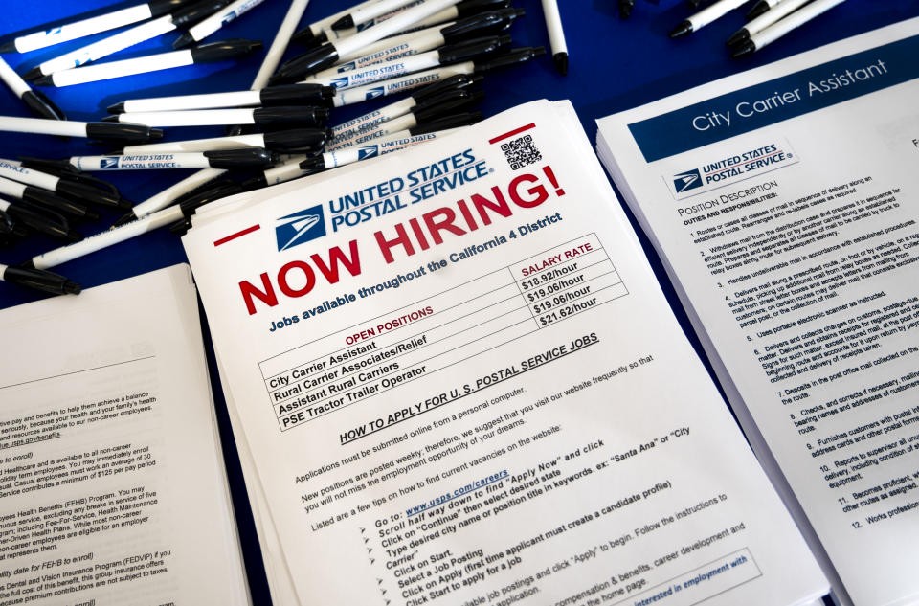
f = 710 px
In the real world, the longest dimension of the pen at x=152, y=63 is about 13.1cm.
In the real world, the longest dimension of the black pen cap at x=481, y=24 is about 4.9cm.
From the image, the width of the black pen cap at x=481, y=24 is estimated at 1.2cm.
